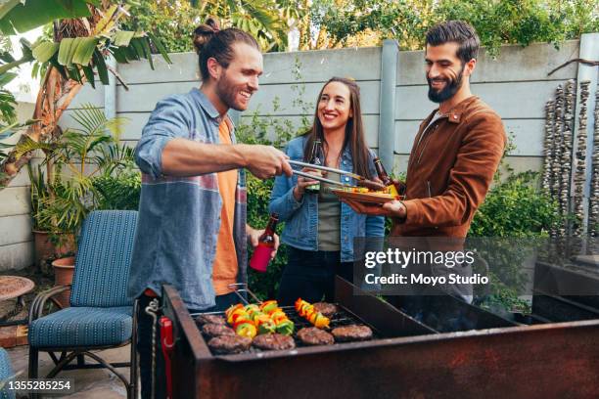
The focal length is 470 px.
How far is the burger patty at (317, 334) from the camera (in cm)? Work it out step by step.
Edge pixels: (296, 335), (333, 335)
True size ≈ 13.6 cm
Size in pixels = 333 - 296 = 37 px
Distance from the camera = focal length × true size / size in pixels = 470 × 13.6 / 37 = 172.8 cm
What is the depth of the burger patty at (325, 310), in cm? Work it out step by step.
Edge pixels: (314, 306), (337, 310)
True size ≈ 10.7 cm
Size in pixels = √((337 - 314)² + (310 - 306)²) = 23 px
Distance from the camera = focal length × true size / size in pixels = 470 × 10.7 / 23 = 218.7 cm
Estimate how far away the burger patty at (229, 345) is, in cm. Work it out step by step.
Edge pixels: (207, 344), (251, 344)
True size ≈ 14.8 cm
Size in pixels = 251 - 207 = 44 px
Distance from the camera = focal length × true size / size in pixels = 470 × 14.8 / 44 = 158.1 cm
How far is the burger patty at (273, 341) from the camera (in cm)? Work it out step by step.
Edge pixels: (252, 341), (294, 341)
True size ≈ 15.0 cm
Size in pixels = 294 - 252 = 42 px
Distance from the camera = focal length × true size / size in pixels = 470 × 15.0 / 42 = 167.9 cm
